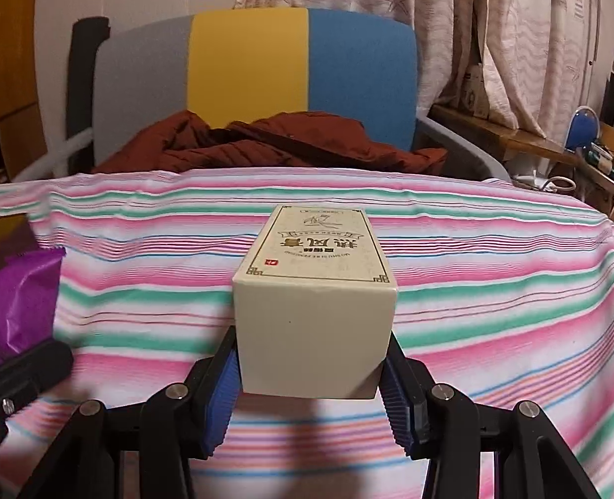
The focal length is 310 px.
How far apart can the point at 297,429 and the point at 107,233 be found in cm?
26.8

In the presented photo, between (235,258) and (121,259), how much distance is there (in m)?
0.110

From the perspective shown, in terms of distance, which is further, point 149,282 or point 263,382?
point 149,282

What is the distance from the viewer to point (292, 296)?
8.4cm

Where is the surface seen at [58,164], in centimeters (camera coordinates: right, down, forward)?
(-71.5, -24.7, 63.7)

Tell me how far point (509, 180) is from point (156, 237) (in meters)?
0.694

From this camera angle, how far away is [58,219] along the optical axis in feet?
0.905

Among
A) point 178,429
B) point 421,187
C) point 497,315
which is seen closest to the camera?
point 178,429

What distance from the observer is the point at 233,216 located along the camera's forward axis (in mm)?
306

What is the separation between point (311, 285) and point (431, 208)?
31.6 centimetres

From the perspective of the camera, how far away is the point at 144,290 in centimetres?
21.2

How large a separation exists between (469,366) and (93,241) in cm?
34.9

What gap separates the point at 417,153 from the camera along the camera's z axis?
598mm

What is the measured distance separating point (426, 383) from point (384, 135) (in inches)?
37.79

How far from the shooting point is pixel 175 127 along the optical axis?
1.760 ft

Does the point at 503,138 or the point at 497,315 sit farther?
the point at 503,138

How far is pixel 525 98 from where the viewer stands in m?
0.951

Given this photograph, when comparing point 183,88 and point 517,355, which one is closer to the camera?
point 517,355

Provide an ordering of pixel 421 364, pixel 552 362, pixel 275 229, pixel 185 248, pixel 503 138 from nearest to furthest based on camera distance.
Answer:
pixel 421 364 < pixel 275 229 < pixel 552 362 < pixel 185 248 < pixel 503 138

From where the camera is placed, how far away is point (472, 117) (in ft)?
3.265

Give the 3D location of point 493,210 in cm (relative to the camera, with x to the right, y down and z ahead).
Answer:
(26.0, -5.5, 36.9)

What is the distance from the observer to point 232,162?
50.4 cm

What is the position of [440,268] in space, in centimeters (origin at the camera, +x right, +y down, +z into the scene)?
(12.3, 1.7, 26.3)
